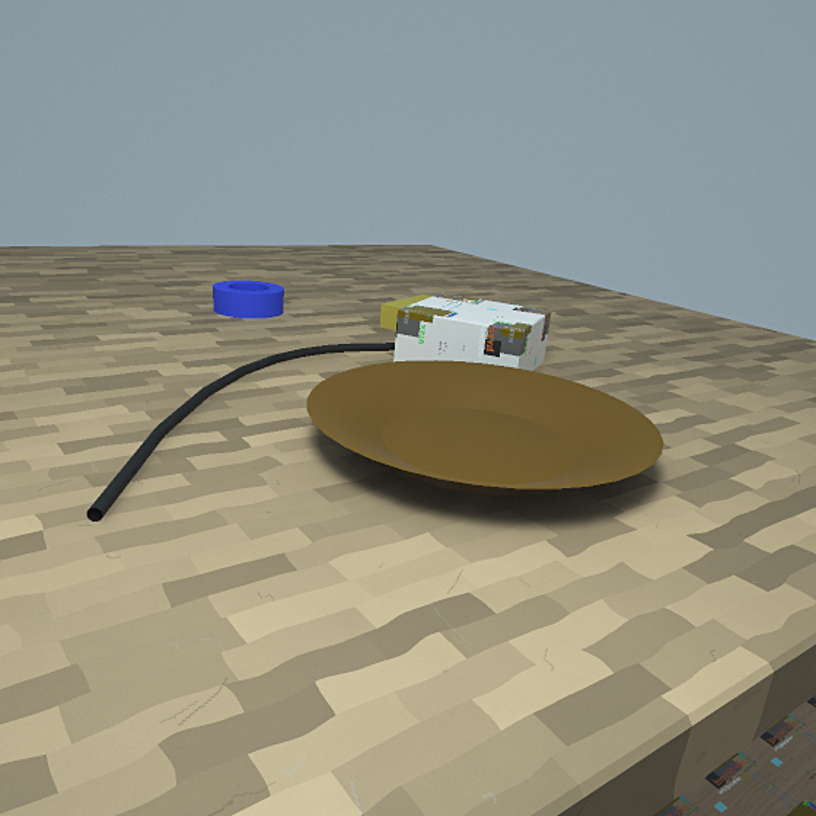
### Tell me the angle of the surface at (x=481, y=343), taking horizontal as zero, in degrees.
90°.

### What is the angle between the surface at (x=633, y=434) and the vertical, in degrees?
64°.

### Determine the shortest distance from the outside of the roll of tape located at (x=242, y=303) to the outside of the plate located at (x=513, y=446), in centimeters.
18.9 cm.

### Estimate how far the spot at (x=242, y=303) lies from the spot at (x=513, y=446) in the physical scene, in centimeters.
28.7 cm.

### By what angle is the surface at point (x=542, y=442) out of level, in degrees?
0°.

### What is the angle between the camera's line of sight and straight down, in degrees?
70°.

